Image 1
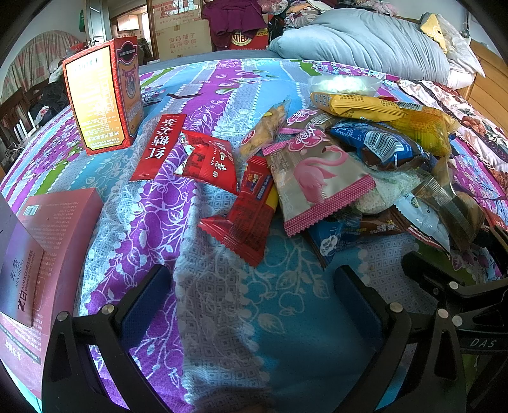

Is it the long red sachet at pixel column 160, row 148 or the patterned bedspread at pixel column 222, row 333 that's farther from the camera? the long red sachet
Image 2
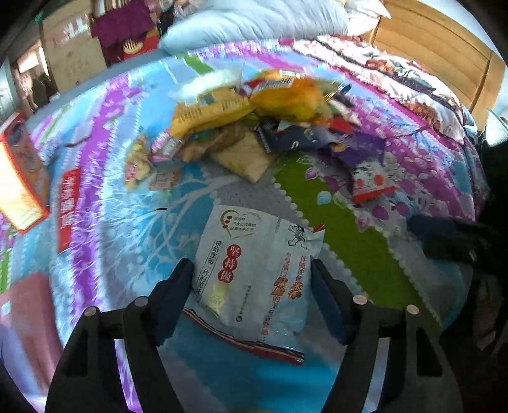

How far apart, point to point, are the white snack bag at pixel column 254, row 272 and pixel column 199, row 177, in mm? roughly 118 mm
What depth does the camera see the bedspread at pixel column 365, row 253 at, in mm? roughly 136 mm
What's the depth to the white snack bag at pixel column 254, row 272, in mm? roughly 102 mm
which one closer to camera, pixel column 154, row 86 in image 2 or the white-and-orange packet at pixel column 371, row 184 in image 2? the white-and-orange packet at pixel column 371, row 184 in image 2
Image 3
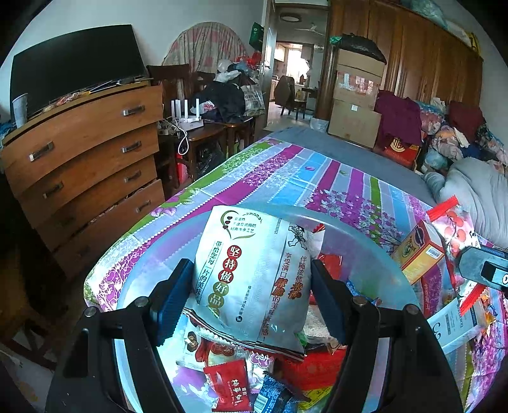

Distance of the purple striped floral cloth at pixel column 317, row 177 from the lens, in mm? roughly 655 mm
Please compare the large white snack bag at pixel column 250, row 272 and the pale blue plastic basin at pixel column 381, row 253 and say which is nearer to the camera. the large white snack bag
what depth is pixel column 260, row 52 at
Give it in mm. roughly 1736 mm
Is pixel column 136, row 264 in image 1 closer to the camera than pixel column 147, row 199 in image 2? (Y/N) Y
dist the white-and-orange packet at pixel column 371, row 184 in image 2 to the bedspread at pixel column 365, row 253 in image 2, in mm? roughly 69 mm
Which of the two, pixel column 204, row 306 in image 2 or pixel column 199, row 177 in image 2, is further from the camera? pixel column 199, row 177 in image 2
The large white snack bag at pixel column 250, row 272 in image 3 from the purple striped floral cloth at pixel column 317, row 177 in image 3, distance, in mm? roughly 616 mm
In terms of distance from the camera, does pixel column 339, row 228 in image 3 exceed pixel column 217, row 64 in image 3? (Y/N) N
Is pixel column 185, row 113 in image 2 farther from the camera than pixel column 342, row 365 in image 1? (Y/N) Y
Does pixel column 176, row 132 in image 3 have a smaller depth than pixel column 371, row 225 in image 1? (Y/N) N
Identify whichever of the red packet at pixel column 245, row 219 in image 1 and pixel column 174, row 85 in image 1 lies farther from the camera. pixel column 174, row 85 in image 1
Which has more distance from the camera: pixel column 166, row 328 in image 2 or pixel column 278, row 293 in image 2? pixel column 278, row 293 in image 2
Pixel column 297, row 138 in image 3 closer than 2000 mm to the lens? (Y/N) Y
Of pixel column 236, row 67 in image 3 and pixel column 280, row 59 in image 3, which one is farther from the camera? pixel column 280, row 59 in image 3
